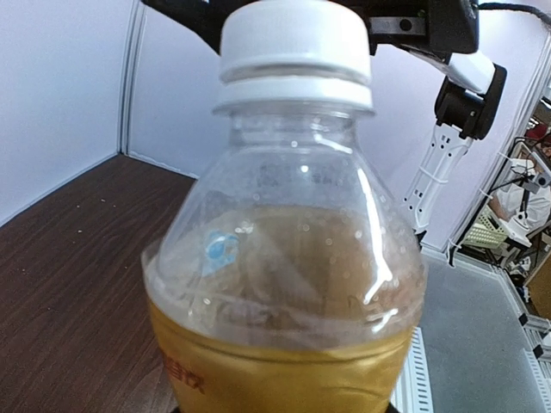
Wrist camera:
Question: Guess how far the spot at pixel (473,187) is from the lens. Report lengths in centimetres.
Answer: Its depth is about 65.0cm.

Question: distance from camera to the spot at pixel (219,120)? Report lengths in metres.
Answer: I'd estimate 0.709m.

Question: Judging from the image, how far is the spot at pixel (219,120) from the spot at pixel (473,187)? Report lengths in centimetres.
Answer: They're about 69.0cm apart.

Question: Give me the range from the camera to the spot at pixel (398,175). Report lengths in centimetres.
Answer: Around 69.3cm.

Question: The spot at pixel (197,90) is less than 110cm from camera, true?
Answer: Yes

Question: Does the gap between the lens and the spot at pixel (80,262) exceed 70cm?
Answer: No

